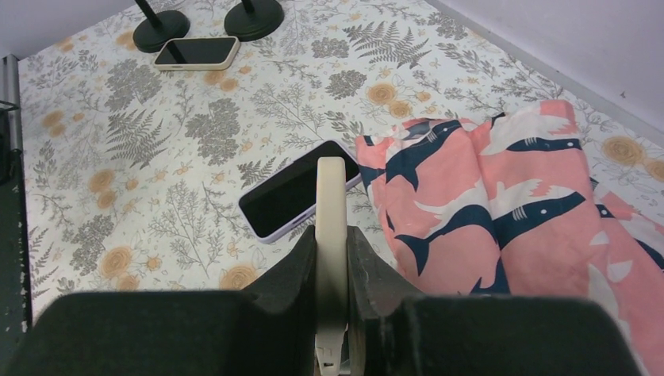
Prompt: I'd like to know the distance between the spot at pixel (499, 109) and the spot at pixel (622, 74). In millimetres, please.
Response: Approx. 134 millimetres

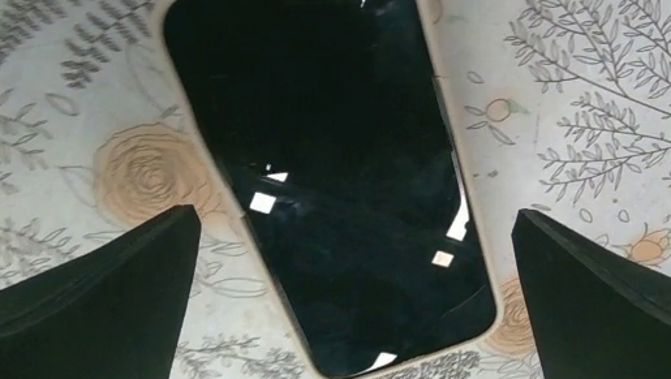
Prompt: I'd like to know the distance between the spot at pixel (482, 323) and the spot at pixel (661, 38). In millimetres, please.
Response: Approx. 116 millimetres

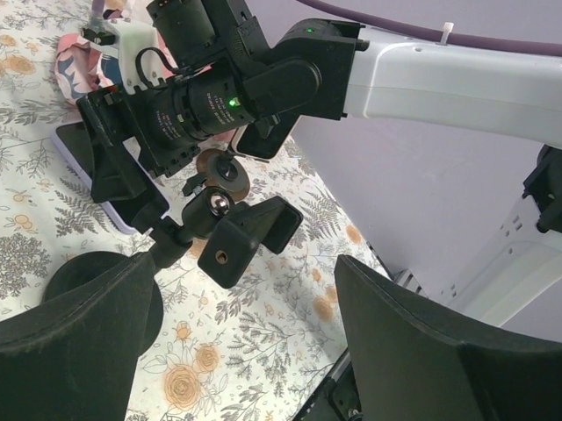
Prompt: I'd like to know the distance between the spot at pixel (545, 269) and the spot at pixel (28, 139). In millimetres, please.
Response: Approx. 519 millimetres

